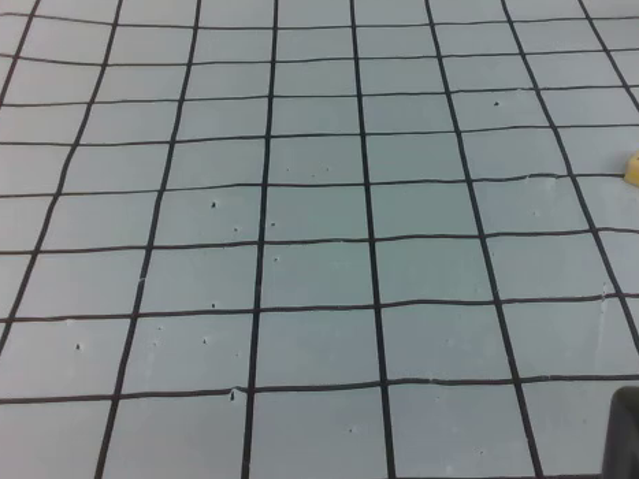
> Checking: how far is the spot at (77, 226) from my camera right now in centimeters?
38.6 cm
> Checking: how far is the spot at (478, 460) from my camera right now in centimeters?
28.3 cm
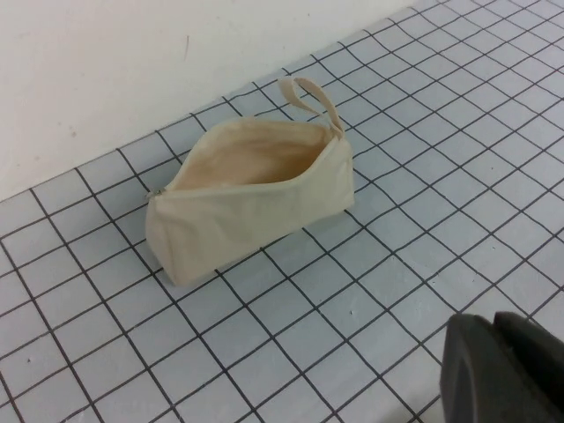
> Checking: how far is the spot at (317, 398) from my camera right now in centimeters?
43.0 cm
> Checking: how far is the spot at (161, 224) from my camera right now in centimeters?
44.1 cm
